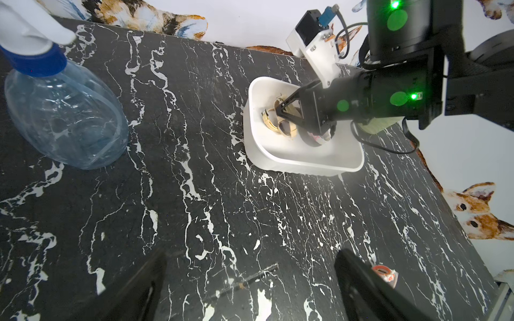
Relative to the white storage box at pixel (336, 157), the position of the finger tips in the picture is lower.
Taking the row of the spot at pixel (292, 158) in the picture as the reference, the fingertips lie below it.
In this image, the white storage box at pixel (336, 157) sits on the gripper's right.
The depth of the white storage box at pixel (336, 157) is 397mm.
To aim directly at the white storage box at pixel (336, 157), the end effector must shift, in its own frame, down.
